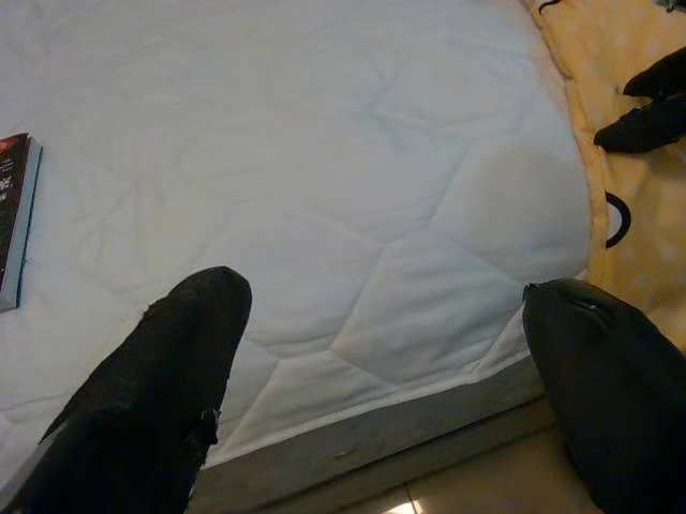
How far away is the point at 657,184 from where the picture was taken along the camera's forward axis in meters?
0.299

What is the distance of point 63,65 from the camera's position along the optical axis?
512 mm

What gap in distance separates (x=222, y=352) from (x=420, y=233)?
0.243 metres

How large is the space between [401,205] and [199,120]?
8.48 inches

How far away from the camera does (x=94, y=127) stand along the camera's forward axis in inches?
17.04

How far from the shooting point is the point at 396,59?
1.279 ft

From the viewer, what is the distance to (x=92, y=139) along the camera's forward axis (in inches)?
16.66

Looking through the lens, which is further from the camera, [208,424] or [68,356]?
[68,356]

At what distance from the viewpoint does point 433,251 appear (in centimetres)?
30.8

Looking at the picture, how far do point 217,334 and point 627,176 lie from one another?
32.2cm

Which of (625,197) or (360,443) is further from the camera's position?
(360,443)

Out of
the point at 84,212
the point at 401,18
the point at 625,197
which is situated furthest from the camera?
the point at 401,18

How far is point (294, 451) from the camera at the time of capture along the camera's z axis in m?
0.357

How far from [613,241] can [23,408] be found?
1.414 ft

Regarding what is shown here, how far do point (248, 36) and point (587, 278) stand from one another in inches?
15.88

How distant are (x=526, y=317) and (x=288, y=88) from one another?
0.358 meters

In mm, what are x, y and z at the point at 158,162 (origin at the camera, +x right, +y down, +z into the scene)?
(-166, -89, 386)

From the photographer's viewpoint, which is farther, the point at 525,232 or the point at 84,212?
the point at 84,212

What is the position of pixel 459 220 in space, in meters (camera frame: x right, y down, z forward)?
(0.082, -0.030, 0.310)

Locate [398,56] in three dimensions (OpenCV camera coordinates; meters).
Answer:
(0.049, -0.187, 0.391)

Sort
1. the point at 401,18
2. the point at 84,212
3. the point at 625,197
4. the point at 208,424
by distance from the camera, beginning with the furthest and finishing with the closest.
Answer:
1. the point at 401,18
2. the point at 84,212
3. the point at 625,197
4. the point at 208,424

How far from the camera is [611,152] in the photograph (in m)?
0.312

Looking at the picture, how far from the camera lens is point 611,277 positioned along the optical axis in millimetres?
311
